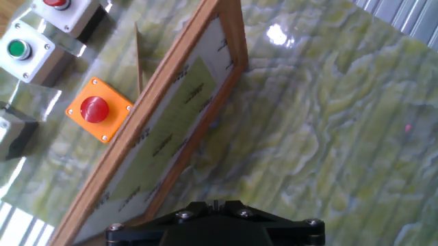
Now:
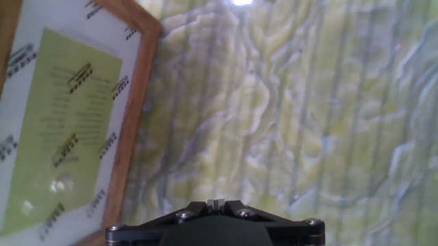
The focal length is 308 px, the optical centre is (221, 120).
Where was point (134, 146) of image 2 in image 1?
[190, 152]
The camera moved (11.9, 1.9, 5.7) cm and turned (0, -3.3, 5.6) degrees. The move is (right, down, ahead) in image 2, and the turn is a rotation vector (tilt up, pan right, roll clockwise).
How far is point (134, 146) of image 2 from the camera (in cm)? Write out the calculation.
Same point in image 1: (190, 152)
Lens distortion: small
Corrected for the turn = (190, 152) rotated by (0, 3.3, -5.6) degrees = (211, 154)
Shift in x = 211 − 134 = 77 px
Pixels from centre = 211 − 221 = -10 px
Depth = (focal length × move right − pixels from centre × move ahead) ÷ shift = (308 × 11.9 − (-10) × 5.7) ÷ 77 = (3665.2 − (-57)) ÷ 77 = 3722.2 ÷ 77 = 48.3 cm
